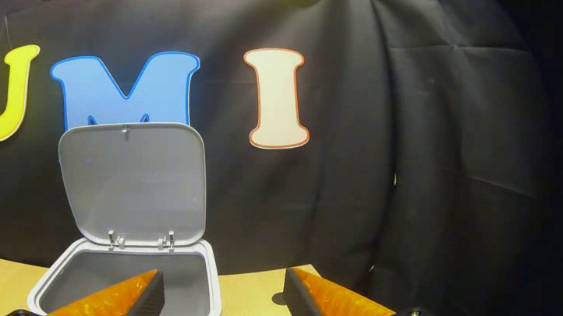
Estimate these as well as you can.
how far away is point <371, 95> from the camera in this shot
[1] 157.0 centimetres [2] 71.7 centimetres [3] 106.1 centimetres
2
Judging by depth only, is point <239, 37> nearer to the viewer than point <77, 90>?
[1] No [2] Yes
1
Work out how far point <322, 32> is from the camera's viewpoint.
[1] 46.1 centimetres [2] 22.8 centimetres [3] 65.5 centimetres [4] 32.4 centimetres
3
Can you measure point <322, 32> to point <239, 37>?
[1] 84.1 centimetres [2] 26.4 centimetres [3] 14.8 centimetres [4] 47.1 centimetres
2
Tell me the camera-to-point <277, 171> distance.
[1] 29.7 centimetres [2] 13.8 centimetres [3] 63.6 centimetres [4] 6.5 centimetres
3
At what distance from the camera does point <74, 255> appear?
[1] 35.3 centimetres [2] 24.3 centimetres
2
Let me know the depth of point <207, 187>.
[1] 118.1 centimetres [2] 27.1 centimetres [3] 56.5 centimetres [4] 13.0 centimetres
3
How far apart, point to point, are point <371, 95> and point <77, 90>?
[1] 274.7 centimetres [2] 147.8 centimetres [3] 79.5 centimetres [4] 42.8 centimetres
3
